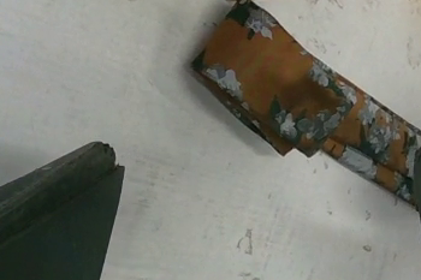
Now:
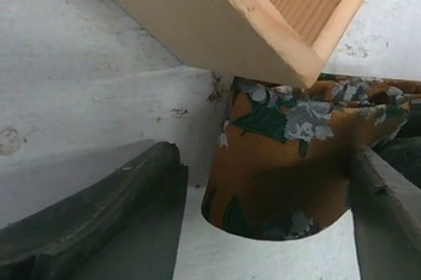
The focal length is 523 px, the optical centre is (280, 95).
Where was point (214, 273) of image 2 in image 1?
[208, 144]
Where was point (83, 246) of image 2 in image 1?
on the gripper
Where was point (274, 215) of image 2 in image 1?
[269, 80]
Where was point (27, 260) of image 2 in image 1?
on the gripper
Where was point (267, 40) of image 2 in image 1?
out of view
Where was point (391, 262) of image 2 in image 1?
on the gripper
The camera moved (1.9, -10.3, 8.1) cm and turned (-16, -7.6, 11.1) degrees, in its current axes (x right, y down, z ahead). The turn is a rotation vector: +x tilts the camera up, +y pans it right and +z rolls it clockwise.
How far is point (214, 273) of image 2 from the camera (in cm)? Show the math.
Same point in image 1: (208, 144)
Lens distortion: small
Without the rotation = (208, 144) rotated by (16, 7.6, -11.1) degrees = (274, 4)
Disparity in y = 4 - 273 = -269 px
Pixels from centre = 4 - 95 = -91 px
Depth = (focal length * move down - pixels from centre * move ahead) / disparity = (523 * (-10.3) - (-91) * 8.1) / (-269) = (-5386.9 - (-737.1)) / (-269) = -4649.8 / (-269) = 17.3 cm
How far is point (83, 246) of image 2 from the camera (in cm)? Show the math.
Same point in image 1: it moves with the camera, so can't triangulate
Depth by eye: about 7.9 cm
